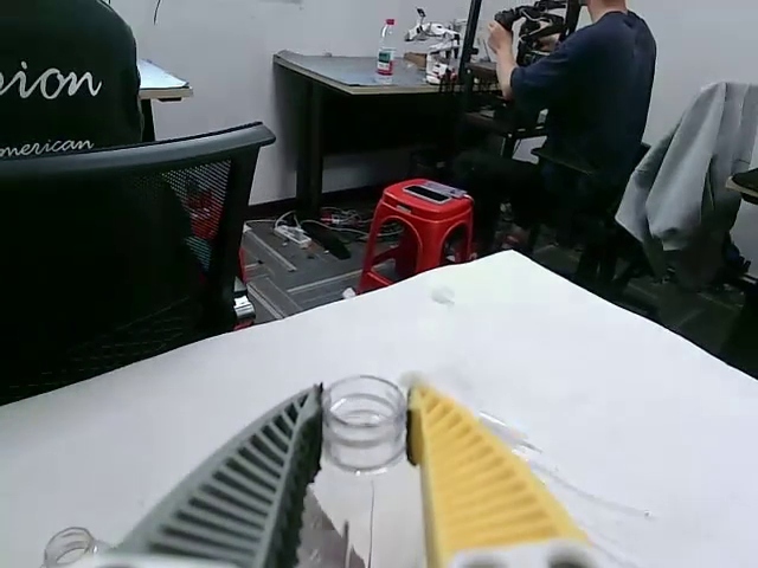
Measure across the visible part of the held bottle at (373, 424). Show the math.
Real size ≈ 2.0 cm
Opposite edges: (323, 424), (405, 424)
Size in pixels = 405 - 323 = 82 px
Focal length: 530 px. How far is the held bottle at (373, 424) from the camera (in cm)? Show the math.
Distance = focal length * real size / size in pixels = 530 * 2.0 / 82 = 12.9 cm
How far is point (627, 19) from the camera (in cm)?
148.0
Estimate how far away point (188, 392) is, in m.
0.470
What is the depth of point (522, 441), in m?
0.445
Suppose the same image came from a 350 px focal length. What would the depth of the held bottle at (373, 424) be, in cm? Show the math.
Distance = focal length * real size / size in pixels = 350 * 2.0 / 82 = 8.5 cm
